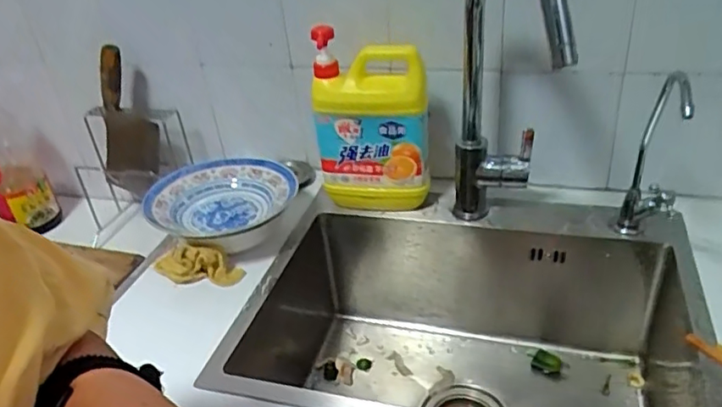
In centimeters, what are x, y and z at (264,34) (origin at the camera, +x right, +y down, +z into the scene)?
(-13.4, -23.5, 82.1)

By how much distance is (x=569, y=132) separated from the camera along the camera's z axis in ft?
2.857

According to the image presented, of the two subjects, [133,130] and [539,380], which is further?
[133,130]

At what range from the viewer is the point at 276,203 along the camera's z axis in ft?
2.474

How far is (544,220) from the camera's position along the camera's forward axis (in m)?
0.754

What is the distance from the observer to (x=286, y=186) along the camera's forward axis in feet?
2.561

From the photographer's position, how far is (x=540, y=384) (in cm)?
79.4

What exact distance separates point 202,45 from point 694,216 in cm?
71.6

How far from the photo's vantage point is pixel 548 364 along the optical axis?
2.620 feet

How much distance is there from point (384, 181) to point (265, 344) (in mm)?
325

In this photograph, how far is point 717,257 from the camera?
706 millimetres

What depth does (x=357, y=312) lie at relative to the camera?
2.943ft

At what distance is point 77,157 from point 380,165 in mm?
562

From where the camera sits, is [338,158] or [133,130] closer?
[338,158]

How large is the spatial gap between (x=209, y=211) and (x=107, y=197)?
325 millimetres

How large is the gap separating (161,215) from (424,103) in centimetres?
35.5

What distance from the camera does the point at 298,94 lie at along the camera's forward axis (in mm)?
858

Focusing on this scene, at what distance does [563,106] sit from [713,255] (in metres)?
0.264

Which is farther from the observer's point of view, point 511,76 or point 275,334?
point 275,334

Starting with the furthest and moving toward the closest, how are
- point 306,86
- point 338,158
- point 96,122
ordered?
point 96,122, point 306,86, point 338,158

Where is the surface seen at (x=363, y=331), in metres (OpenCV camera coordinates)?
(0.004, 0.192, 0.882)

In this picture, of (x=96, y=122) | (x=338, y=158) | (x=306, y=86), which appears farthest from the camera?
(x=96, y=122)

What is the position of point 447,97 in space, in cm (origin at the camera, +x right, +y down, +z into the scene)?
(11.9, -14.5, 81.5)
